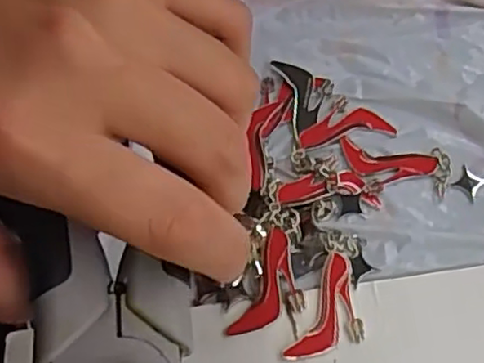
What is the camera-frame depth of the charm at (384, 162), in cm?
29.4
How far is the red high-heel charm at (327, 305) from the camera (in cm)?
26.1
